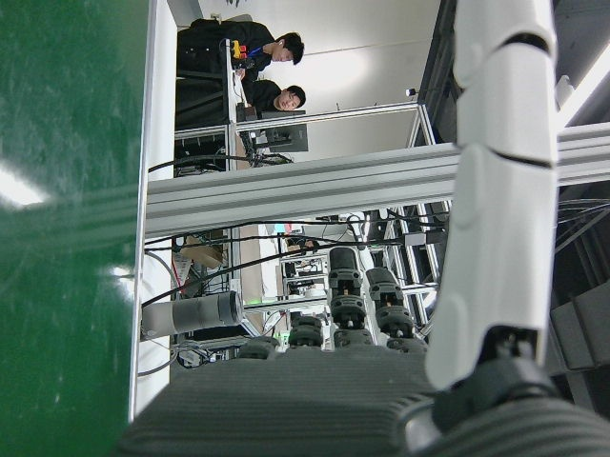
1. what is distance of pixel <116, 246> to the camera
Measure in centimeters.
29.0 cm
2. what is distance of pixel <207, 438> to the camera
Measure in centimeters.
17.7 cm
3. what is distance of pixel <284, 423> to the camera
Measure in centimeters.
17.9 cm
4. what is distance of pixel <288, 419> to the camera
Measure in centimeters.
18.0 cm
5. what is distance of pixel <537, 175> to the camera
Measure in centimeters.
17.0 cm
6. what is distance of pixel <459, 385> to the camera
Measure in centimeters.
12.1 cm
